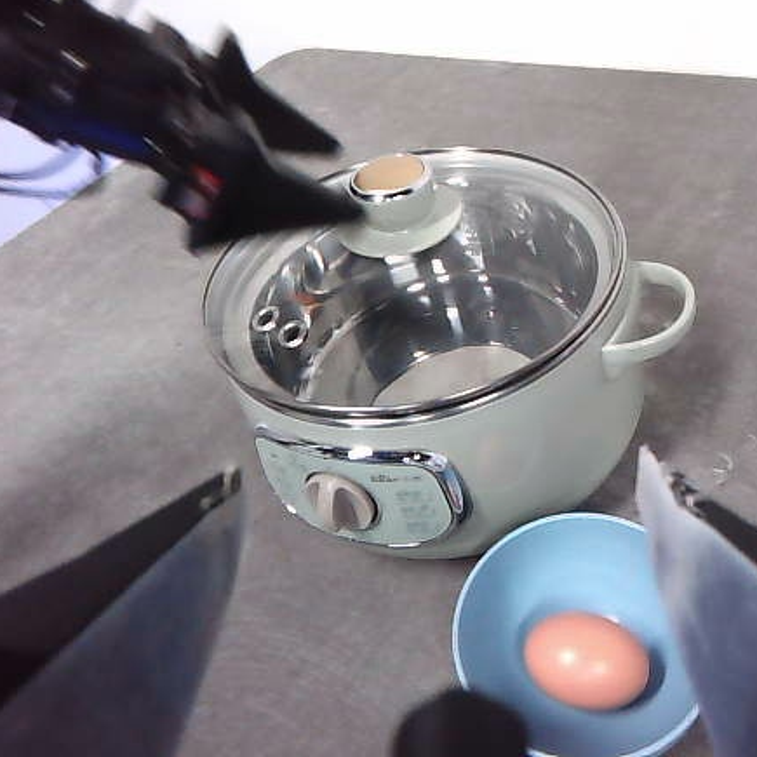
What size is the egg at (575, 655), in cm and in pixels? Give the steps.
Physical size ~ 5.6 cm
Edge pixels: (528, 637), (646, 684)
Size in pixels = sqrt((646 - 528)**2 + (684 - 637)**2) = 127 px
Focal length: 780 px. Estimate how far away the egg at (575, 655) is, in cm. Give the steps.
Depth = focal length * physical size / size in pixels = 780 * 5.6 / 127 = 34.4 cm
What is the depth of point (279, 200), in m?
0.380
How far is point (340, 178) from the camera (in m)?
0.432
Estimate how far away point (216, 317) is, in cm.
44.4
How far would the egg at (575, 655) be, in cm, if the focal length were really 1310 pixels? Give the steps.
Depth = focal length * physical size / size in pixels = 1310 * 5.6 / 127 = 57.8 cm
